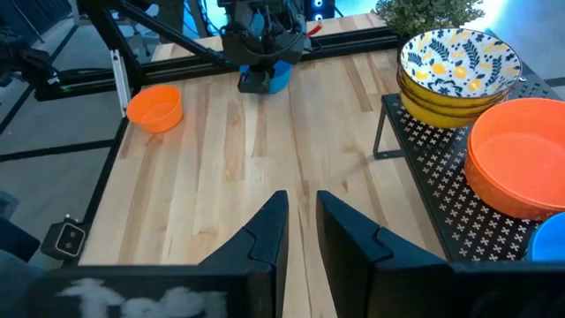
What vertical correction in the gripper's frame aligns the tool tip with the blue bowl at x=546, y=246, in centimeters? 9.1 cm down.
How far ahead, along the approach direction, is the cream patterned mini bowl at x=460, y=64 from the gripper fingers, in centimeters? 27.8 cm.
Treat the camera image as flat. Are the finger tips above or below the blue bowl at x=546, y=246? Above.
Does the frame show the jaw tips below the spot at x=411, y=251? No.
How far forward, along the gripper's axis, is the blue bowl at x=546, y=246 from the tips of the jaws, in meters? 0.094 m.
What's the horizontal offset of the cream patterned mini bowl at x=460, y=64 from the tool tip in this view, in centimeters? 21.3 cm right.
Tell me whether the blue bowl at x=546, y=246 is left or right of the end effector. Right.
